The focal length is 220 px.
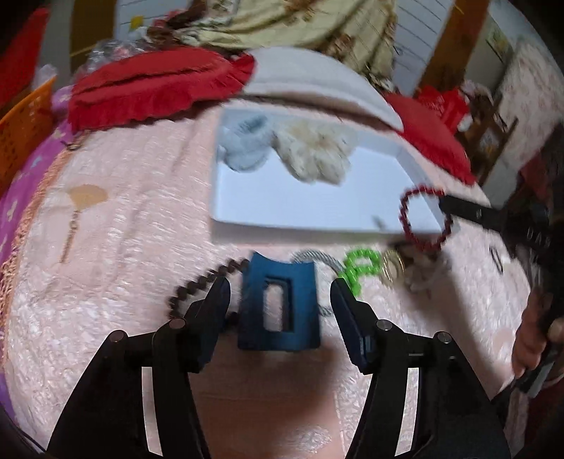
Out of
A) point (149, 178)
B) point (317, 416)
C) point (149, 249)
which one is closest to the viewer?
point (317, 416)

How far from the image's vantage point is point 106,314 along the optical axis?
0.379 ft

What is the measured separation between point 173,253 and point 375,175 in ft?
0.970

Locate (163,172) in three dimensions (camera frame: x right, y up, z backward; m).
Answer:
(-0.129, 0.065, -0.210)

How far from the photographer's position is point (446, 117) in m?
0.814

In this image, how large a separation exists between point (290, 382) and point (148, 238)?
160 millimetres

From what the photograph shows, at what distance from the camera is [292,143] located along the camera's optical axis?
245mm

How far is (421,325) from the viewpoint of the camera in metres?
0.171

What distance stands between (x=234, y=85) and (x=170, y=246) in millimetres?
311

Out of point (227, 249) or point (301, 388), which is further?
point (227, 249)

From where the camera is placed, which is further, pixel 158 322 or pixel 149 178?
pixel 149 178

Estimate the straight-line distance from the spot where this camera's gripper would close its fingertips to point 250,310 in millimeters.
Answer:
22

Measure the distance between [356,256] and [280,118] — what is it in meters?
0.218

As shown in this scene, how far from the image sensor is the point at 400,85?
970 millimetres

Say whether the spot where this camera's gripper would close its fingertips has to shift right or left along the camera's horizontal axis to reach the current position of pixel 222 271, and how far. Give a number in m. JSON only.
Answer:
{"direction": "left", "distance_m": 0.044}

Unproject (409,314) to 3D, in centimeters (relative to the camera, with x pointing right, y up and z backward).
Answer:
(13.0, -8.3, -17.6)

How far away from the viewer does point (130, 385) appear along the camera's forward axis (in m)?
0.042

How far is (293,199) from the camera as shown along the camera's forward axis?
0.227 m

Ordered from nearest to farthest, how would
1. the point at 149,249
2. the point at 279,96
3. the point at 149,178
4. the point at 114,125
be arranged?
the point at 149,249 → the point at 149,178 → the point at 114,125 → the point at 279,96

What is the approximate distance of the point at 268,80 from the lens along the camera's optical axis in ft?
1.128

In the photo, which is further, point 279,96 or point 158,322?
point 279,96

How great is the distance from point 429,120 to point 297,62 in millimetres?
413

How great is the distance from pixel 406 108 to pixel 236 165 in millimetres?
561

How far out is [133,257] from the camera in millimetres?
149

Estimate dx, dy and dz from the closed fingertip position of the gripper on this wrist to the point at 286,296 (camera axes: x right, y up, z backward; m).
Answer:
(0.005, -0.011, -0.020)

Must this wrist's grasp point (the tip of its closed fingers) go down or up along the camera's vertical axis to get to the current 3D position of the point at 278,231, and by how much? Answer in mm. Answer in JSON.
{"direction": "up", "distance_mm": 35}

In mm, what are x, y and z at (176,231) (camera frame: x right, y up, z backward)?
(-88, 0, -173)
